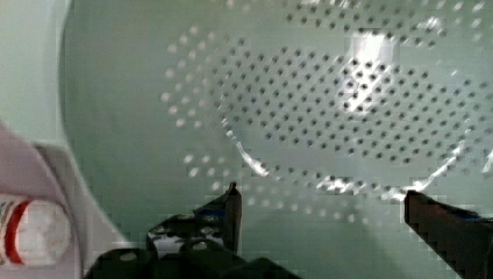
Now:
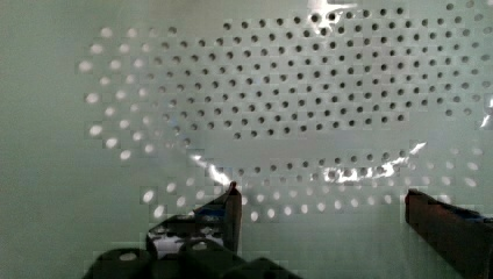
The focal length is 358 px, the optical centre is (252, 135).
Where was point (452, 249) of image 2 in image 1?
on the gripper
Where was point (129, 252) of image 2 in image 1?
on the gripper
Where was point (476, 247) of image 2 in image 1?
on the gripper
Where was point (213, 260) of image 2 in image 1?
on the gripper
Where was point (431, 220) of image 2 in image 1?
on the gripper
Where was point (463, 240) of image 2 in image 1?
on the gripper
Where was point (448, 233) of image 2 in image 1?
on the gripper
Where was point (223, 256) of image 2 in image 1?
on the gripper
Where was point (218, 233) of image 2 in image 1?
on the gripper
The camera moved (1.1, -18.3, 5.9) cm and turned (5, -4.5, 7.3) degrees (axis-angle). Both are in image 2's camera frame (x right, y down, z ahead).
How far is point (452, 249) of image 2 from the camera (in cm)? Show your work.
Same point in image 1: it moves with the camera, so can't triangulate
Depth ≈ 13.4 cm
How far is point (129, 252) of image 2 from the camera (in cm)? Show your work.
Same point in image 1: it moves with the camera, so can't triangulate
Depth ≈ 9.8 cm
